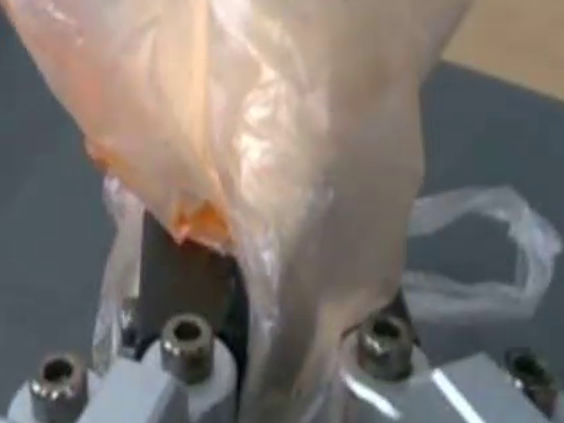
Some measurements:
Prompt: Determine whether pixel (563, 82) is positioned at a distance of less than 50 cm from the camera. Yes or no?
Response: Yes.

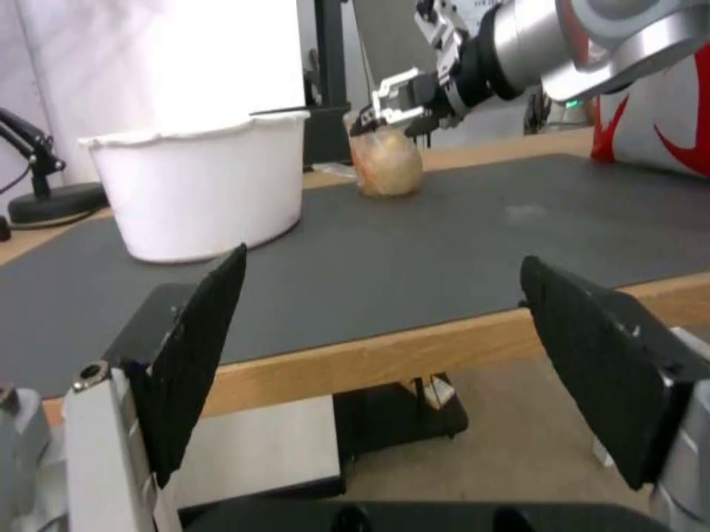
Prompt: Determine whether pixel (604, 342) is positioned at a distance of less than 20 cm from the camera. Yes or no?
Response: Yes.

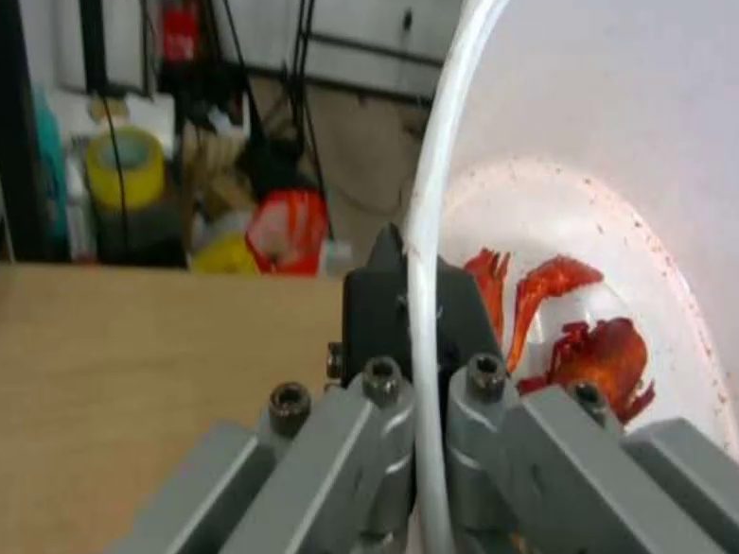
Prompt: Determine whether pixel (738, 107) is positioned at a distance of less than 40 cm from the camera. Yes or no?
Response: Yes.

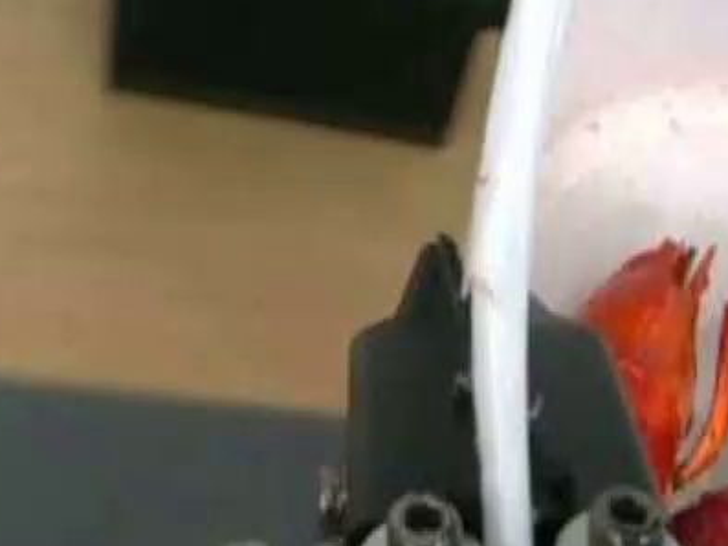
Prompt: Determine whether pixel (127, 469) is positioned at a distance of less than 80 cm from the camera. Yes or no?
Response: Yes.

